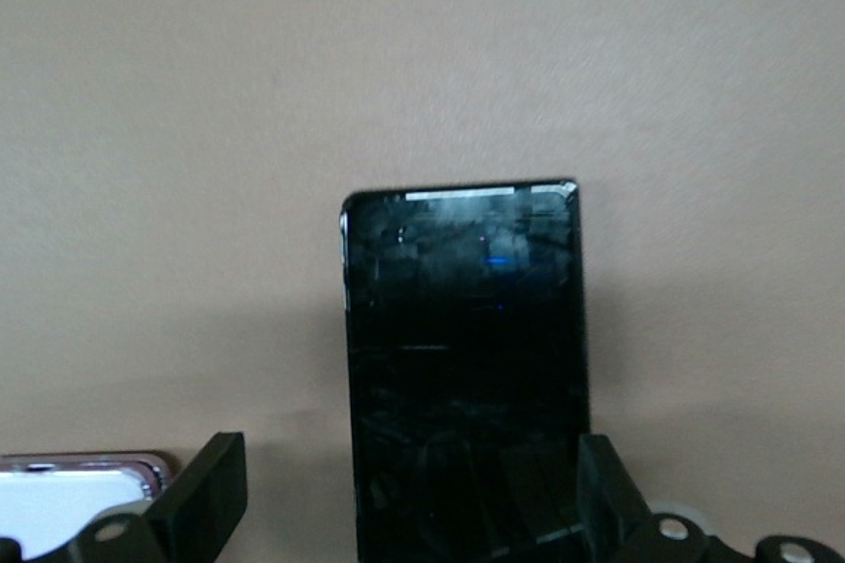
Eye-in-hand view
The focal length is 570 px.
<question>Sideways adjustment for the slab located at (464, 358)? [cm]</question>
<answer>1.5 to the right</answer>
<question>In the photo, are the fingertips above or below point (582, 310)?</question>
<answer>below</answer>
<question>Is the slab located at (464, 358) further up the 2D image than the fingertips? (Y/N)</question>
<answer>Y</answer>
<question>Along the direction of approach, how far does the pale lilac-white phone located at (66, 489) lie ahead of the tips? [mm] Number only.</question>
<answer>8</answer>
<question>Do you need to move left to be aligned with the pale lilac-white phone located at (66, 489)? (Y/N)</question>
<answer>Y</answer>
